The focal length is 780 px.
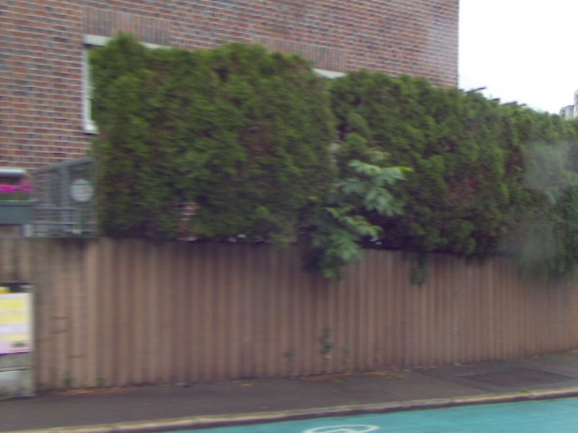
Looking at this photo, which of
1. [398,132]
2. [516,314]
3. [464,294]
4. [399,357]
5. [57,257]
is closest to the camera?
[57,257]

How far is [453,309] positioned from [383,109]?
341 cm

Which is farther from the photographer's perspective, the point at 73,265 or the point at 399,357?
the point at 399,357

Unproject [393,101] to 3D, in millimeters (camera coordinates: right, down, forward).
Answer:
(1347, -1411, 10161)

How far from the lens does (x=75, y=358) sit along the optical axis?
846cm

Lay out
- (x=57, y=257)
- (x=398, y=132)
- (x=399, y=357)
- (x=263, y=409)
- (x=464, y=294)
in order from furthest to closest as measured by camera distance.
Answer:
1. (x=464, y=294)
2. (x=399, y=357)
3. (x=398, y=132)
4. (x=57, y=257)
5. (x=263, y=409)

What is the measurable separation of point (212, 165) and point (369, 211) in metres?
2.43

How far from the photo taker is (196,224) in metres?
8.78

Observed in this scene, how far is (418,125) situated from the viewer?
34.0 feet

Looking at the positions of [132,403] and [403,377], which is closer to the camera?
[132,403]

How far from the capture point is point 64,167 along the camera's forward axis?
9.99 m

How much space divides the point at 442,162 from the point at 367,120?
1.27m

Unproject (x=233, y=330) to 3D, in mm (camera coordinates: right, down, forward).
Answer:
(-669, 1329, 9451)

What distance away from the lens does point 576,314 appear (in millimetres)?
14987

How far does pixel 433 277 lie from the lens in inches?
450

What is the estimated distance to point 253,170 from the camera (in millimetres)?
8911

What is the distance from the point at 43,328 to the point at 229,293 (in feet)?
7.37

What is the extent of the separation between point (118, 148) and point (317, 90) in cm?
255

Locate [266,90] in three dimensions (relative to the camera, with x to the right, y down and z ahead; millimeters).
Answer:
(-258, -1382, 9032)

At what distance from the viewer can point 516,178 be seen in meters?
11.7

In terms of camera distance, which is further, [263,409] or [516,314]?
[516,314]

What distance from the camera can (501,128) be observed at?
11.4 meters

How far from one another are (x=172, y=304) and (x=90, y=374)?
119cm
